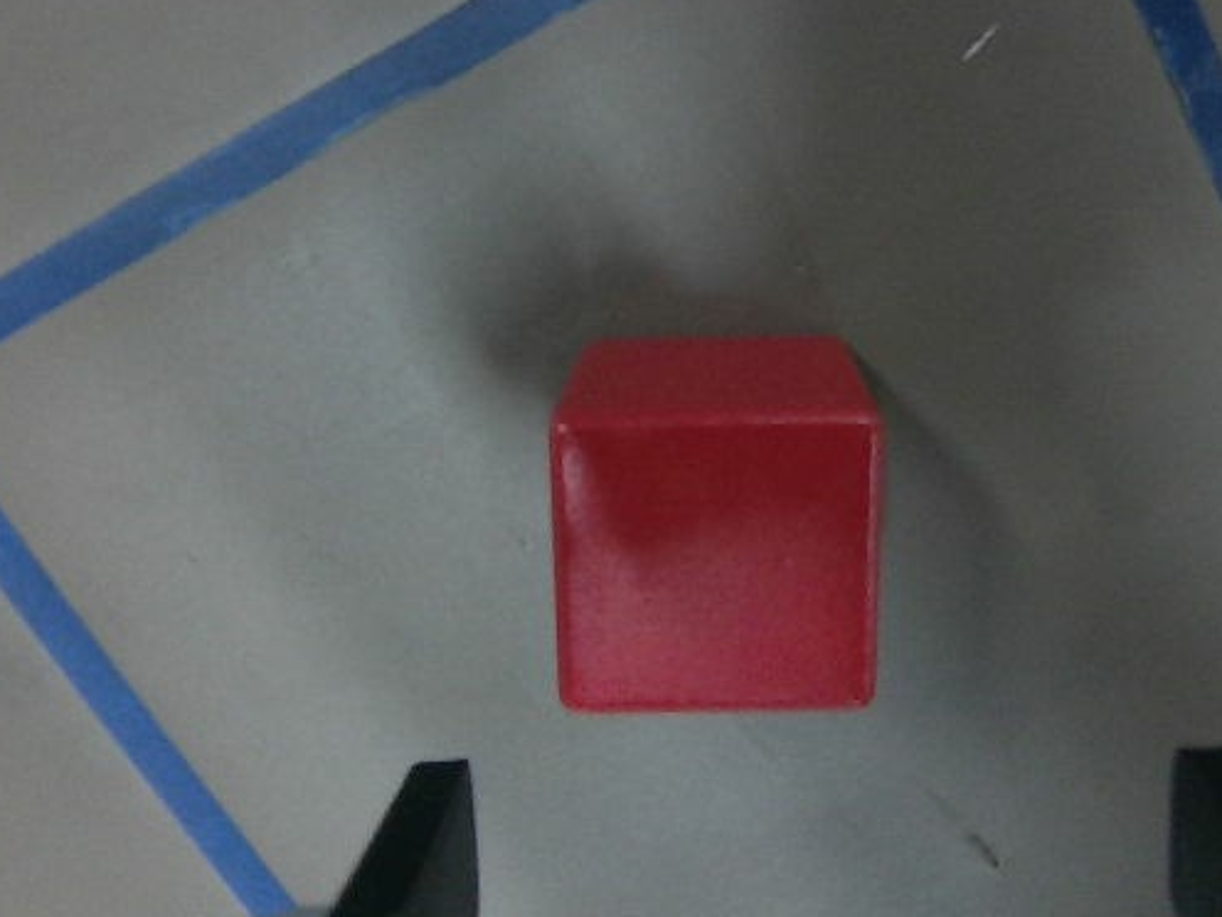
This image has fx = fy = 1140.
How wide is the red block seen at column 715, row 464, so I know how far to open the claw?
About 4.7 cm

